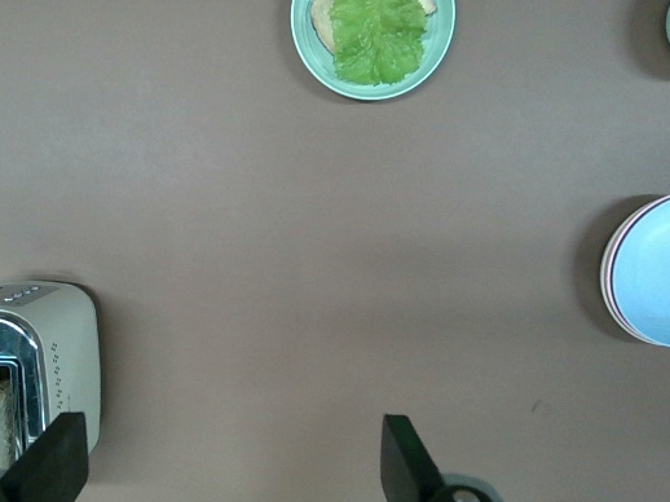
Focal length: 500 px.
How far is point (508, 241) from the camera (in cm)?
66.2
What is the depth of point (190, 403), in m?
0.701
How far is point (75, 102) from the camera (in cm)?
65.1
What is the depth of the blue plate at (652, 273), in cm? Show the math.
Physical span ≈ 15.8 cm
Opposite edges: (643, 215), (643, 338)
Span in pixels = 338 - 215 = 123 px
Distance = focal length · physical span / span in pixels = 500 · 15.8 / 123 = 64.2 cm
